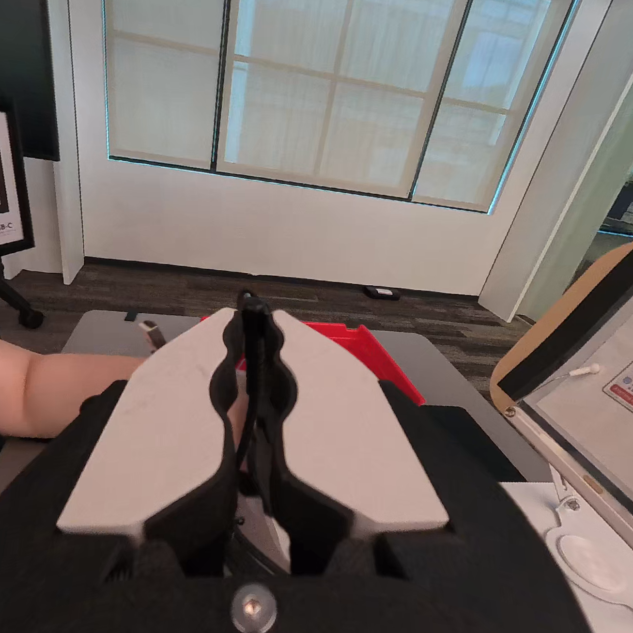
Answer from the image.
Which one's further back, the point at [128, 339] or the point at [239, 458]?

The point at [128, 339]

Distance, the point at [239, 458] to the point at [260, 438], in metres? A rough figure will do.

Approximately 0.1 m

Tell me how far into the scene the point at [92, 66] sits, measured from the camera. Report lengths in metres. A rough figure will do.

Approximately 2.3 m

